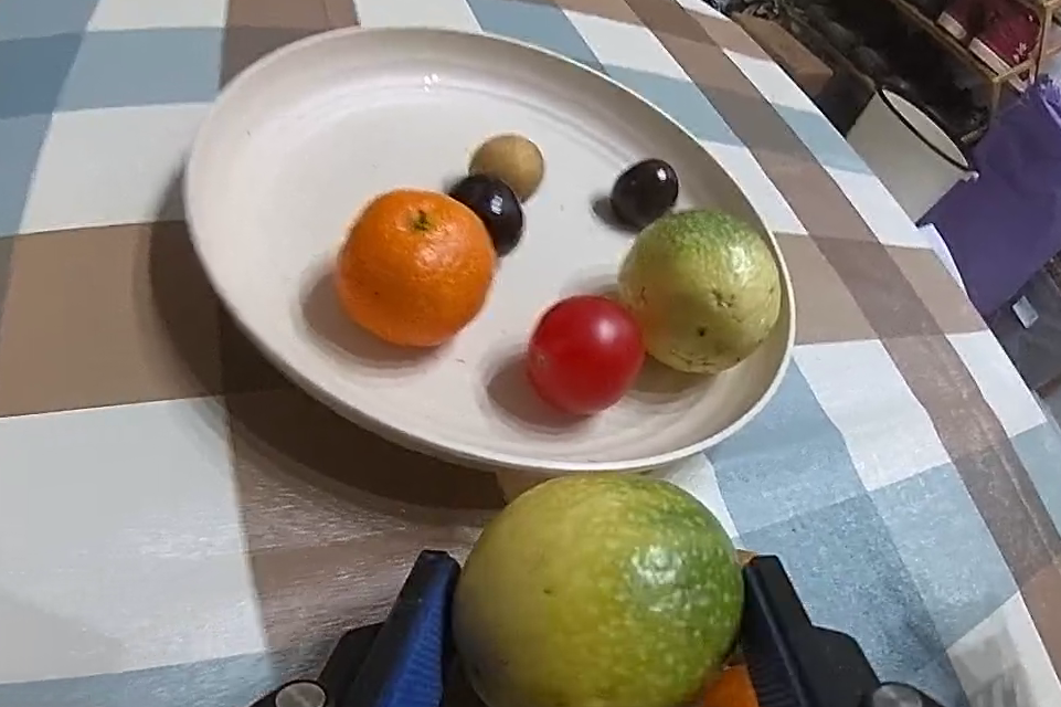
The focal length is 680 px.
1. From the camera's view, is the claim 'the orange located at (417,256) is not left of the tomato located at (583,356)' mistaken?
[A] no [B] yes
B
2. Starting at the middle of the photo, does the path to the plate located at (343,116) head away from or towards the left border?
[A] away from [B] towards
B
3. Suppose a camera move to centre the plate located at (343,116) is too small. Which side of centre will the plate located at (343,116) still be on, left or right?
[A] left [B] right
A
